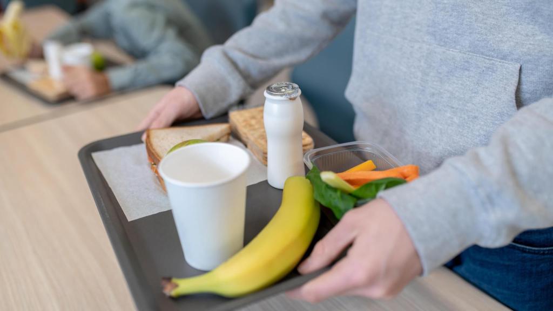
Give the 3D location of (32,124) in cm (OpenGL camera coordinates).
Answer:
(-70, 9, -132)

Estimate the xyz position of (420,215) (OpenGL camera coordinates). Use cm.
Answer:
(16, -7, -52)

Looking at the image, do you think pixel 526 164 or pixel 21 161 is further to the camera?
pixel 21 161

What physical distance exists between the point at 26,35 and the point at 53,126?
744mm

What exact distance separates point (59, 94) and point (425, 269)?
1343 mm

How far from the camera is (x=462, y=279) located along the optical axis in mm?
717

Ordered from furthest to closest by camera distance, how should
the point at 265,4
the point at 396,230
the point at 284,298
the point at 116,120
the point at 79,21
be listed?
1. the point at 265,4
2. the point at 79,21
3. the point at 116,120
4. the point at 284,298
5. the point at 396,230

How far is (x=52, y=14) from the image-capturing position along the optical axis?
2617mm

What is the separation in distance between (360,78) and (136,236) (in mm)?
596

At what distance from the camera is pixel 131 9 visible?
2.09 m

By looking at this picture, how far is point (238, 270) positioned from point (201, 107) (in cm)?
53

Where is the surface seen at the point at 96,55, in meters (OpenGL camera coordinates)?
(-0.67, 0.37, -1.70)

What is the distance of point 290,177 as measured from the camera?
2.33 feet

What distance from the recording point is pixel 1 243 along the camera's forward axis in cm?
85

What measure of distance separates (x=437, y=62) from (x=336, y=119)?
0.79m

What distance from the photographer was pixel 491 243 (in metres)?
0.54

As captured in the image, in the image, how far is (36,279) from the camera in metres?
0.77

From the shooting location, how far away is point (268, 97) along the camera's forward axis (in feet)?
2.16

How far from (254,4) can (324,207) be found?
1.48m

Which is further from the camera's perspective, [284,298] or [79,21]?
[79,21]

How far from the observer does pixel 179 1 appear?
220 cm

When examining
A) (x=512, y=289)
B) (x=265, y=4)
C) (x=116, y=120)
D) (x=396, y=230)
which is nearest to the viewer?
(x=396, y=230)

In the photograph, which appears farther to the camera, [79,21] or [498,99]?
[79,21]
